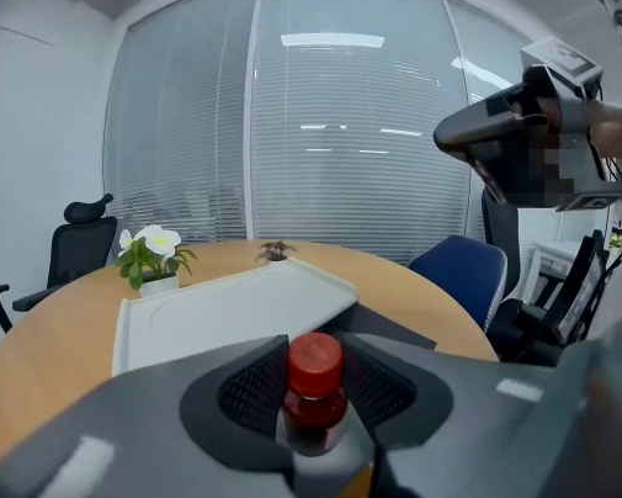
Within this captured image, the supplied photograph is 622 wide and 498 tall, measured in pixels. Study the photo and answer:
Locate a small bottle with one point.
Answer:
(317, 413)

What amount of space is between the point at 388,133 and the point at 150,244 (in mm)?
937

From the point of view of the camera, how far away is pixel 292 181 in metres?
0.811

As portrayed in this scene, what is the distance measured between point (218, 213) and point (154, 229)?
0.651 m

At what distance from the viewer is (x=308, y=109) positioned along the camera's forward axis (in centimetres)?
71.7

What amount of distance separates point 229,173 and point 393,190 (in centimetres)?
77.5

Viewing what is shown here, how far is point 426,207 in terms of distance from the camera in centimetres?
81.2

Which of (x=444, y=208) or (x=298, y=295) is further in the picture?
(x=444, y=208)

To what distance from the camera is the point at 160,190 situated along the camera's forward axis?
2.735 feet

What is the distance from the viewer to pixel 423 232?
2.769 feet

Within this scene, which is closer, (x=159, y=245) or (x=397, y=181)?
(x=159, y=245)

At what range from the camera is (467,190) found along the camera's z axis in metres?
0.770

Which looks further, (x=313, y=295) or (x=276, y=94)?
(x=276, y=94)

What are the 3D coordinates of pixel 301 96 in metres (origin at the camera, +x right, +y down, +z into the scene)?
(-0.050, -0.689, 0.701)

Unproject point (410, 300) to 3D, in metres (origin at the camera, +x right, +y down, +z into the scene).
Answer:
(0.196, 0.102, 0.333)

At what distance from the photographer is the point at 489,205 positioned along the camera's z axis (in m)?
0.536

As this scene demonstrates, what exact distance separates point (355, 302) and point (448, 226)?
91.6cm

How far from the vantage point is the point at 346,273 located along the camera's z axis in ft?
1.569
